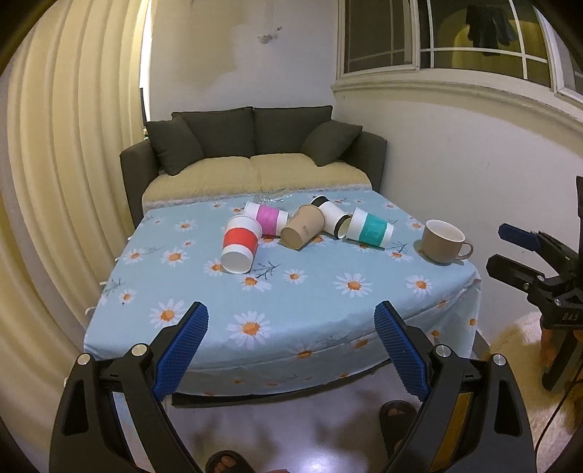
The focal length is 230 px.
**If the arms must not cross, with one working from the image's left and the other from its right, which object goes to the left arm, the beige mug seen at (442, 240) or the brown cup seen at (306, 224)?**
The brown cup

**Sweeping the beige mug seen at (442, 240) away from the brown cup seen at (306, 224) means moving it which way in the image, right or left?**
Right

